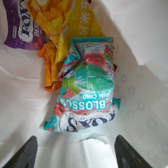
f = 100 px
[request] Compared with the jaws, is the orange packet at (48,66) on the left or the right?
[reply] Left
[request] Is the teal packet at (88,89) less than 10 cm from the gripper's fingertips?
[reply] Yes
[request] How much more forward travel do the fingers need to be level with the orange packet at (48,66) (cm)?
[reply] Around 12.4 cm
